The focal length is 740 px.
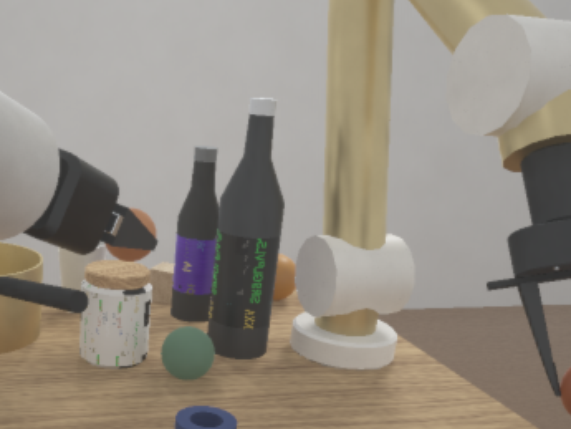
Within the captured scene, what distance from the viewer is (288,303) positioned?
1.12 meters

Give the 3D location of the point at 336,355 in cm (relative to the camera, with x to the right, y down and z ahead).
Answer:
(6.0, 16.8, 88.5)

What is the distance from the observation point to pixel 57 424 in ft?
2.16

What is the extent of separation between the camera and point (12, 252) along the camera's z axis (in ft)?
3.02

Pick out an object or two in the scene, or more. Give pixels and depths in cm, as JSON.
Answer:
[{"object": "ball", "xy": [187, 353], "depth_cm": 77.0}, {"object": "bottle", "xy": [196, 242], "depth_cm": 96.8}]

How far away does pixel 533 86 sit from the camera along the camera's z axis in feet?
2.14

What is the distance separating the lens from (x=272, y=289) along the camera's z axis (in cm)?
88.8

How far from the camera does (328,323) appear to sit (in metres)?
0.91

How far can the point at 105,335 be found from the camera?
2.583ft

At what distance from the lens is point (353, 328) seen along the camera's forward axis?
90.6 centimetres
